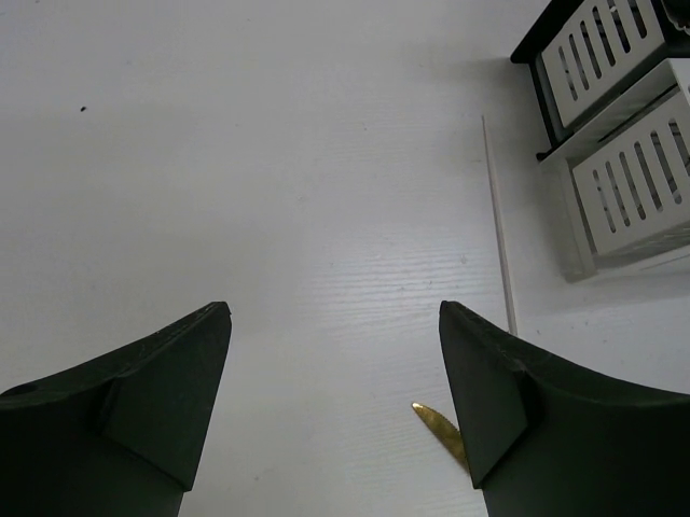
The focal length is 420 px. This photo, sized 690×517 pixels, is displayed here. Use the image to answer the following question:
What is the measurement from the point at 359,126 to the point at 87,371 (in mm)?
297

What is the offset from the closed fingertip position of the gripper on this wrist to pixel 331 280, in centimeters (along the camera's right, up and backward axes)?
(-0.6, 0.5, -15.8)

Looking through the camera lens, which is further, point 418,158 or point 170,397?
point 418,158

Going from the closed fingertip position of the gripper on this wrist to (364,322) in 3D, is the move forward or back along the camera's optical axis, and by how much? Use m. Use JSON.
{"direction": "forward", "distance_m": 0.154}

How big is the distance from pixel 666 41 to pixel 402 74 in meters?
0.186

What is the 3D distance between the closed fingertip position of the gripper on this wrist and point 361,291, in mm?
160

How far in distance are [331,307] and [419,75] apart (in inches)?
8.63

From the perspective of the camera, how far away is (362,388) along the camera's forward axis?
29.1 cm

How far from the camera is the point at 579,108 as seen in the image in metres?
0.324

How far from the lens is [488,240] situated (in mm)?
337

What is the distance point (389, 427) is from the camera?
11.32 inches

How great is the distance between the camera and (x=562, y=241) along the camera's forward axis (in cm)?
34.8

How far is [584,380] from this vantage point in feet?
0.250

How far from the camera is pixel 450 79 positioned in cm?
37.1

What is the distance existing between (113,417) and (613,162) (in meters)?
0.335

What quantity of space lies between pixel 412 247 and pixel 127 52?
0.269m

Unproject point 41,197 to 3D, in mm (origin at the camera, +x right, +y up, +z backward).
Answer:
(-212, 46, -288)

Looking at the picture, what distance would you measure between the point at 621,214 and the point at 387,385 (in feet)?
0.670

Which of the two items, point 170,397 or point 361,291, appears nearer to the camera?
point 170,397

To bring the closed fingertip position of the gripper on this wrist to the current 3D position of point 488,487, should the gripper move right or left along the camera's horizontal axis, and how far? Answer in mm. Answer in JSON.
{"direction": "right", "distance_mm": 39}

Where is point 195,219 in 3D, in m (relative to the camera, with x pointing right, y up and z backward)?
(-0.109, 0.033, -0.302)

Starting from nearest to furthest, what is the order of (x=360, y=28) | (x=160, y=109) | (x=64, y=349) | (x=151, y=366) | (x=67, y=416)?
1. (x=67, y=416)
2. (x=151, y=366)
3. (x=64, y=349)
4. (x=160, y=109)
5. (x=360, y=28)

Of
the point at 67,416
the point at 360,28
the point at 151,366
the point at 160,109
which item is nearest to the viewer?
the point at 67,416

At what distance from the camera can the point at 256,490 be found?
264 millimetres

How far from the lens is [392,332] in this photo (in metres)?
0.305

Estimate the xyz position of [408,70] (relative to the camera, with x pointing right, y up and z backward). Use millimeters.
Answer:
(52, 169, -366)
